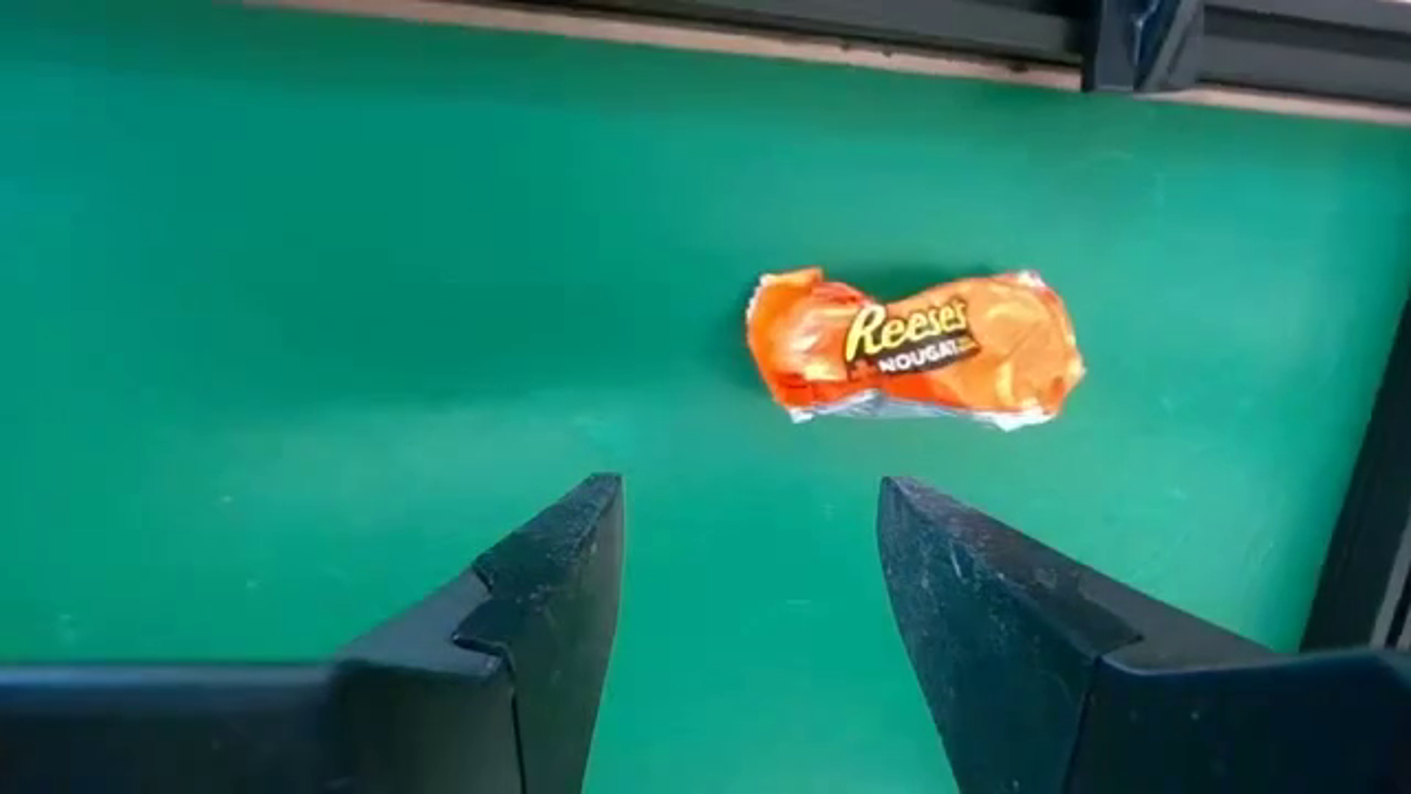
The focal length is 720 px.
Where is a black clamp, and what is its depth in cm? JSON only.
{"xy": [1154, 56], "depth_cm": 14.3}
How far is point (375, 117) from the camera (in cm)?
13.7
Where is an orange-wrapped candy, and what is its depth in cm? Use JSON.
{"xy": [962, 351], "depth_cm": 15.3}
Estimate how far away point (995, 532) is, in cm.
8.3
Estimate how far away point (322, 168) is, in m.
0.14
